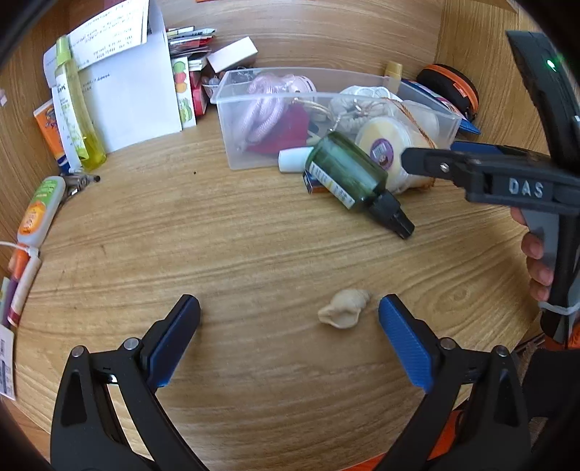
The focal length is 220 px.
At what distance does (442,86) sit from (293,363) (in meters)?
0.507

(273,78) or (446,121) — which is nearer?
(446,121)

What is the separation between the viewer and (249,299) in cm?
12.3

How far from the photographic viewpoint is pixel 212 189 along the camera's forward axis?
0.185 metres

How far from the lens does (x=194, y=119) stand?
0.893 ft

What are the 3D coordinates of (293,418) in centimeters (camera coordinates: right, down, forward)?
(0.2, 9.0, 8.0)

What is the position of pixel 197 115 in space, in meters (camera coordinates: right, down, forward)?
(-0.137, -0.176, 0.276)

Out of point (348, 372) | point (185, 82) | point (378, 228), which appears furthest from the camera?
point (185, 82)

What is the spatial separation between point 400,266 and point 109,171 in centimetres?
33.4

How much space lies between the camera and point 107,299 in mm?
112

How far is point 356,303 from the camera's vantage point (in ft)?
0.354

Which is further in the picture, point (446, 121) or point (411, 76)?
point (411, 76)

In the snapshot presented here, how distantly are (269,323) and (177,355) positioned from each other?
5.3cm

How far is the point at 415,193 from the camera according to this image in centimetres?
19.3

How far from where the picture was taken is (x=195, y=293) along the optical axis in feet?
0.404

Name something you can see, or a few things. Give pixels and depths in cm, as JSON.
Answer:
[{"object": "small beige seashell", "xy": [344, 308], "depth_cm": 10.7}, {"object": "wooden desk", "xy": [253, 246], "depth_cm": 14.8}]

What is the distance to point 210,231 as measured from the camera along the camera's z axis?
0.507ft

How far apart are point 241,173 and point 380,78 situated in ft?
0.894
